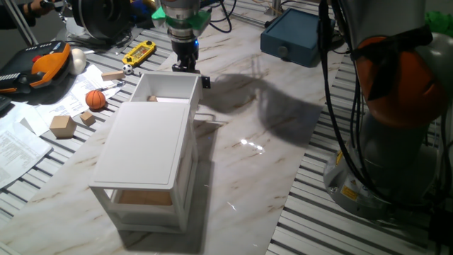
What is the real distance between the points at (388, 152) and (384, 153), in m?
0.007
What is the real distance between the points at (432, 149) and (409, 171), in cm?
6.2
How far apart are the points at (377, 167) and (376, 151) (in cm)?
3.4
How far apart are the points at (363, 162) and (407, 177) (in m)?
0.088
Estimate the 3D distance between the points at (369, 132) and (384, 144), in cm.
3.9
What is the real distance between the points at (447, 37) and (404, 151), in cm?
22.3
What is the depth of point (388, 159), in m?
0.649
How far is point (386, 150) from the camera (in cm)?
65.2
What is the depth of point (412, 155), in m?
0.641
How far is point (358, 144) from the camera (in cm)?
68.6
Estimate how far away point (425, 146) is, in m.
0.641
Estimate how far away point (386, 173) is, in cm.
65.9
